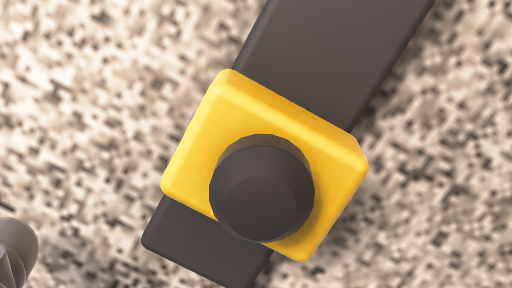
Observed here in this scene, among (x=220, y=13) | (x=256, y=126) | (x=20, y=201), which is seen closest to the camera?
(x=256, y=126)

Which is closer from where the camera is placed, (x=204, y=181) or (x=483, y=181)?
(x=204, y=181)

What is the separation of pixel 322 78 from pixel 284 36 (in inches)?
0.56

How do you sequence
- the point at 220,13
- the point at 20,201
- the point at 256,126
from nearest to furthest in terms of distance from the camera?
the point at 256,126
the point at 220,13
the point at 20,201

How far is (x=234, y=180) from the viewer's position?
0.298ft

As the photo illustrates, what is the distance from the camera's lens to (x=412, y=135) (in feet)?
0.45

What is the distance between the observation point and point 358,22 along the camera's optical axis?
11.5 cm

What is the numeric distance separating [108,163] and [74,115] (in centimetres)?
1.7

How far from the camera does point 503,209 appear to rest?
5.64 inches

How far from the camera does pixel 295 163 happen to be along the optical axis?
94mm

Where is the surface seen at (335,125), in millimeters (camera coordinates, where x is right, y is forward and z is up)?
(21, 123, 5)

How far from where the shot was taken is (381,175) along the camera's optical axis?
14.2 centimetres

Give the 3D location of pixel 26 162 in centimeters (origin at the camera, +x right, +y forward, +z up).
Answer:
(-7.0, 14.5, -0.6)

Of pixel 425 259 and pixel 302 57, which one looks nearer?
pixel 302 57

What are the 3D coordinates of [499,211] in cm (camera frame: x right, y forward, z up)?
(7.4, 14.4, -2.0)

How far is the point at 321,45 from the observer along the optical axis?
117 millimetres

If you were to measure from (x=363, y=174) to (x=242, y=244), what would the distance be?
0.05 m

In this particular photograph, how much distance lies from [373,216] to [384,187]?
0.01 metres

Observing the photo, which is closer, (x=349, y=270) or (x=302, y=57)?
(x=302, y=57)

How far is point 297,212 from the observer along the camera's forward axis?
0.301ft

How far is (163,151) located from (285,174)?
0.06 m

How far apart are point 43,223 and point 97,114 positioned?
4.2 cm

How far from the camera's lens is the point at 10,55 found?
5.31 inches
